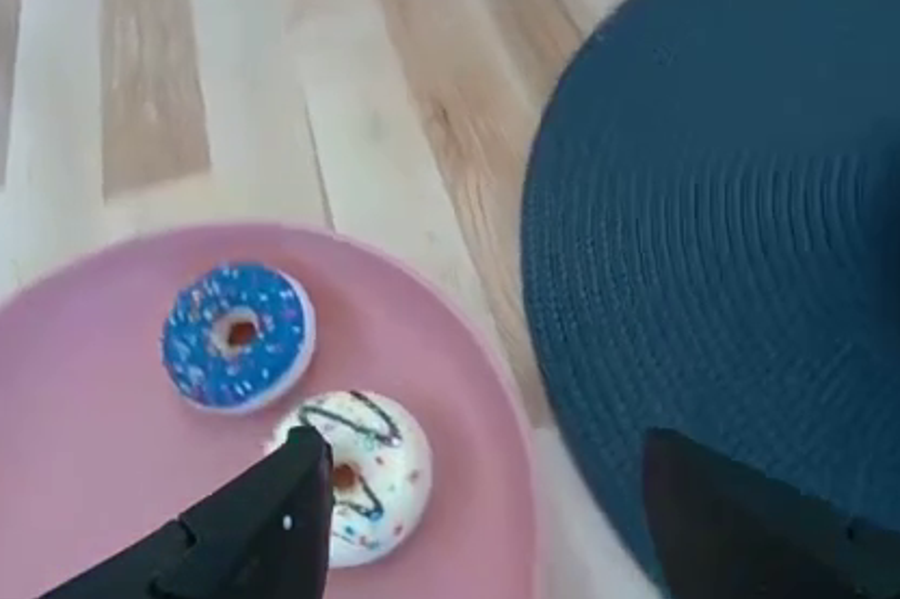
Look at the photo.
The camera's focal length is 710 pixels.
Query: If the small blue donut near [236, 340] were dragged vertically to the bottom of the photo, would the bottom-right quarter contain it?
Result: no
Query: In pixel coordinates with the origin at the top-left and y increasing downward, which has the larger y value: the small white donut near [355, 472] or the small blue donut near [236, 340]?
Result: the small white donut
